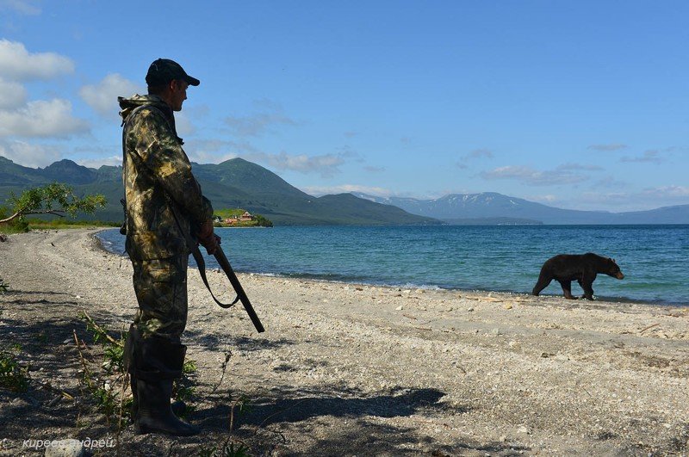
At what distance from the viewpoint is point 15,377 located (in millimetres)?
4734

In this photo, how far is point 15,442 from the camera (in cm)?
364

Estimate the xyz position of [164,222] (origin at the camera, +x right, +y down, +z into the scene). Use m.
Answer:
(-1.41, -0.05, 4.02)

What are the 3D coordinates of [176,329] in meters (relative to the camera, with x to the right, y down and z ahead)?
(-1.35, 0.81, 4.13)

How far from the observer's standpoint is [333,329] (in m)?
10.7

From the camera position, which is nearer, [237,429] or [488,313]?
[237,429]

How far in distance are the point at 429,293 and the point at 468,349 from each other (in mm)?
11534

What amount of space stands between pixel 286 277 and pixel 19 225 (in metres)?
17.2

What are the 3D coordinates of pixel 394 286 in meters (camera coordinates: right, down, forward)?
(2.37, 2.72, 24.17)

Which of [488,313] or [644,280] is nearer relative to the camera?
[488,313]

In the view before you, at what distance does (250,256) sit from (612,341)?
37757 millimetres

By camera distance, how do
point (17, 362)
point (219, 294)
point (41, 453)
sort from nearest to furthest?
point (41, 453) < point (17, 362) < point (219, 294)

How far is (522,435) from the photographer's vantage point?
489cm

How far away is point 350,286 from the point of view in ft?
73.8

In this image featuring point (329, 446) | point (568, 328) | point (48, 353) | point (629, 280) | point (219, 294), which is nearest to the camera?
point (329, 446)

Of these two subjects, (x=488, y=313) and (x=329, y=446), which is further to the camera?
(x=488, y=313)

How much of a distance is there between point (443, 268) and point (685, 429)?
1144 inches

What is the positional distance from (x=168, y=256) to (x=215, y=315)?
25.3 feet

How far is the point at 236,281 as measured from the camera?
4.88 metres

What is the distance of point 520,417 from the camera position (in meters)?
5.55

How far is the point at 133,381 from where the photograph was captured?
4250 mm

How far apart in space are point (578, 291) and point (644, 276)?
410cm

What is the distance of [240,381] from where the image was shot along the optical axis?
6.07m
